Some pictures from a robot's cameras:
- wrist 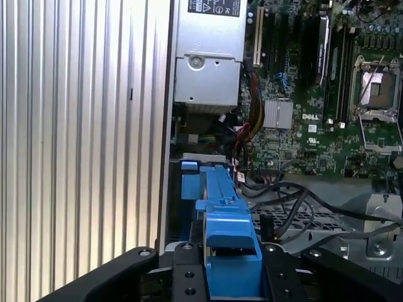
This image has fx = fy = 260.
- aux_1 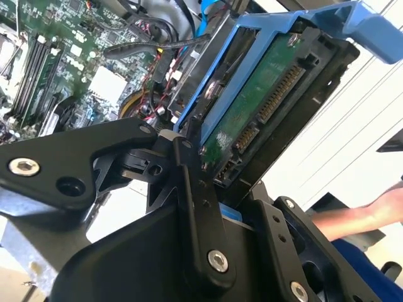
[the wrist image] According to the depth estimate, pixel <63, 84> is 405 mm from the camera.
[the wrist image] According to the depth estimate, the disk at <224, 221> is 110 mm from the camera.
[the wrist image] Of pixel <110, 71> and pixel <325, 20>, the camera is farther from pixel <110, 71>.
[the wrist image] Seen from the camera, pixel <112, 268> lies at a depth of 95 mm.
